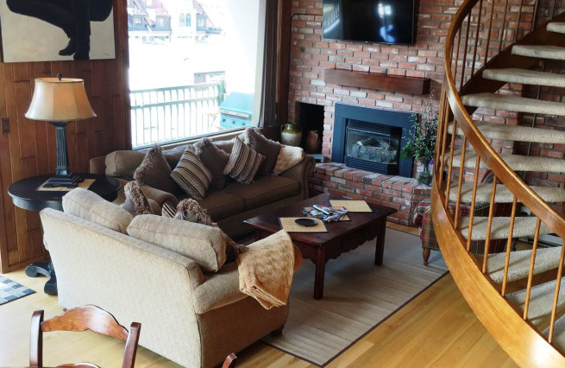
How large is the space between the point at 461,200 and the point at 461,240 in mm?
397

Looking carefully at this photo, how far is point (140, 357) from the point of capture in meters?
3.60

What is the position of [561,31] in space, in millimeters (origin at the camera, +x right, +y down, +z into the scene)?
(2229, -1218, 5065)

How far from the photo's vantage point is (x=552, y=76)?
460 cm

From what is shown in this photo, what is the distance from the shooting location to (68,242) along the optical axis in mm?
3726

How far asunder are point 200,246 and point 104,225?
699mm

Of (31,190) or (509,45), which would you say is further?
(509,45)

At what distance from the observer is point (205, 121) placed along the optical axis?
301 inches

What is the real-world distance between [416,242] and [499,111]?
146 cm

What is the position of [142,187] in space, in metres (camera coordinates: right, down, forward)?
(-1.08, 0.02, 4.84)

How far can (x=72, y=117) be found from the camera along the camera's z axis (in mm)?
4203

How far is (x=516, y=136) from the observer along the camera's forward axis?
4.31 m

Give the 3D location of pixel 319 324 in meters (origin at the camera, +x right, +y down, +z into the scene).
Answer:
(0.24, 0.91, 4.08)

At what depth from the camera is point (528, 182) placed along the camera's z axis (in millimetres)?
5779

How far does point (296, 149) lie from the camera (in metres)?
6.25

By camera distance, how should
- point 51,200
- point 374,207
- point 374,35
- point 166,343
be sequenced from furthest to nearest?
1. point 374,35
2. point 374,207
3. point 51,200
4. point 166,343

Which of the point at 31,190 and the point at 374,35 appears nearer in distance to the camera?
the point at 31,190

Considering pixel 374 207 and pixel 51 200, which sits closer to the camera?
pixel 51 200

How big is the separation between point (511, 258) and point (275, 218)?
1.72 metres

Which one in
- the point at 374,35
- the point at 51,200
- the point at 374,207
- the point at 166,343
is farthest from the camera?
the point at 374,35

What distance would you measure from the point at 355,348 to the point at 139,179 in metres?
2.21

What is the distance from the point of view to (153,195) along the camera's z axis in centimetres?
462

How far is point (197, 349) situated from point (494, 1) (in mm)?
4165
